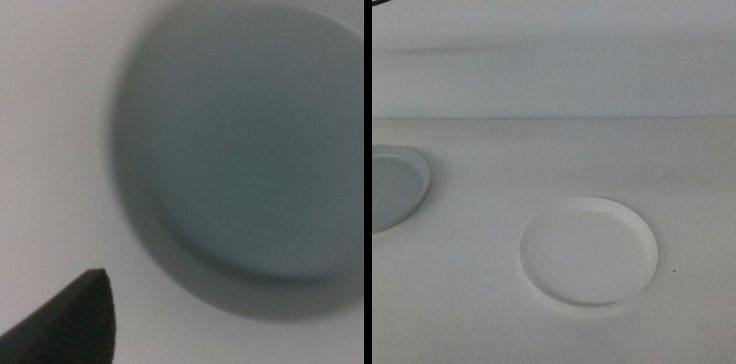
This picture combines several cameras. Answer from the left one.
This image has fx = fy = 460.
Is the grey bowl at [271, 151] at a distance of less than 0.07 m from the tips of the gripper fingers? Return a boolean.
false
